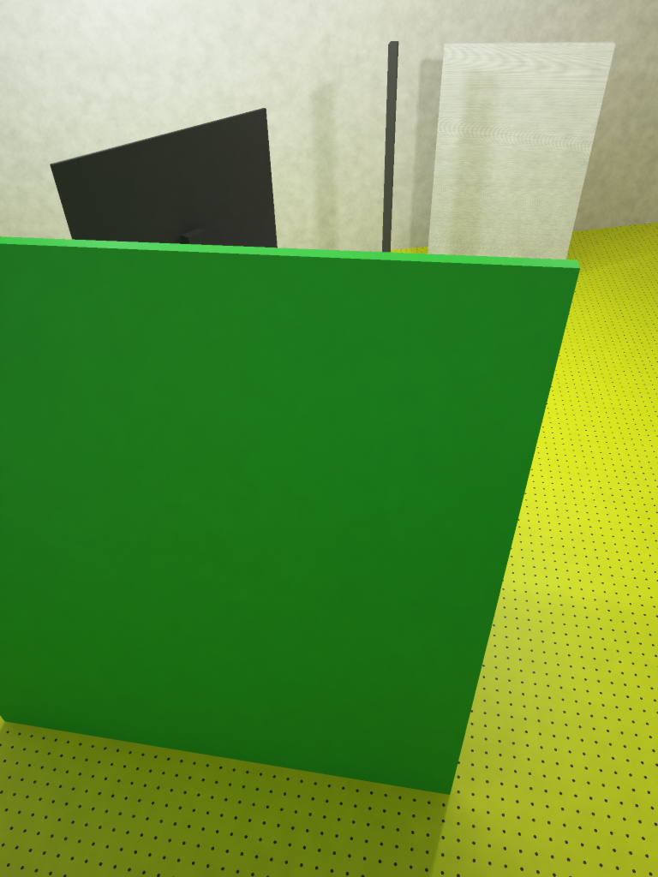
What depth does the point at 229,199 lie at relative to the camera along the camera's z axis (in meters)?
1.44

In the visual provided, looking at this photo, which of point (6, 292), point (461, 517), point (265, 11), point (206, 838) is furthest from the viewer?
point (265, 11)

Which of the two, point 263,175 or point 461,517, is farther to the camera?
point 263,175

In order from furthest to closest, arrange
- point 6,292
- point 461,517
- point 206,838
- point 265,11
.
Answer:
point 265,11 → point 206,838 → point 461,517 → point 6,292

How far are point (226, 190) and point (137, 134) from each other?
2189mm

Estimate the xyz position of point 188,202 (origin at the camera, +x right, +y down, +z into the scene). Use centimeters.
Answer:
(-31.3, -52.4, 135.4)

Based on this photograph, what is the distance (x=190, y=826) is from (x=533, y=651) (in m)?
0.97

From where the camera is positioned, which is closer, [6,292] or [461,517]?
[6,292]

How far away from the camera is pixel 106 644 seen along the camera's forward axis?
4.040 feet

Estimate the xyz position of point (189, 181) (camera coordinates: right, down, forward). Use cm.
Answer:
(-30.5, -56.3, 133.6)

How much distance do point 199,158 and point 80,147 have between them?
2307 millimetres

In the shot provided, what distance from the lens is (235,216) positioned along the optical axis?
4.842 ft

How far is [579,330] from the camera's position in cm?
304.3

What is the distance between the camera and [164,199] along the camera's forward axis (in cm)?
130.3

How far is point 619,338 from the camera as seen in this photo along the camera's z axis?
2.97m

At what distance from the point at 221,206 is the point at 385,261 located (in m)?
0.93

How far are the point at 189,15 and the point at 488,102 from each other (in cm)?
150.8

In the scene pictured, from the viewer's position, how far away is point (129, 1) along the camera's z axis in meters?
2.86

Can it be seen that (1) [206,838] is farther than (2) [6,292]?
Yes

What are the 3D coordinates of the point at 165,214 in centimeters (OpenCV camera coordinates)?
(-35.3, -48.5, 132.1)

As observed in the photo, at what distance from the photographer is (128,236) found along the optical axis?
1.27m

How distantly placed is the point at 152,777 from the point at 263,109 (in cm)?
159.7

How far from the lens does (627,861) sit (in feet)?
4.27
